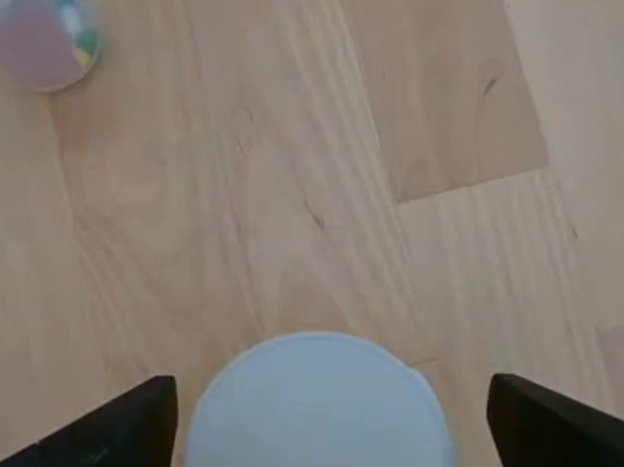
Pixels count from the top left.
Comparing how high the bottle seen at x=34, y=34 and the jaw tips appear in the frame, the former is higher.
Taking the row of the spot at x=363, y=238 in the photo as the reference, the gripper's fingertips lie below it.
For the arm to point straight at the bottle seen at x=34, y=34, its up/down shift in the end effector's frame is 3 in up.
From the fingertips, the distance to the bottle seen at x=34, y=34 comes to 4 in.
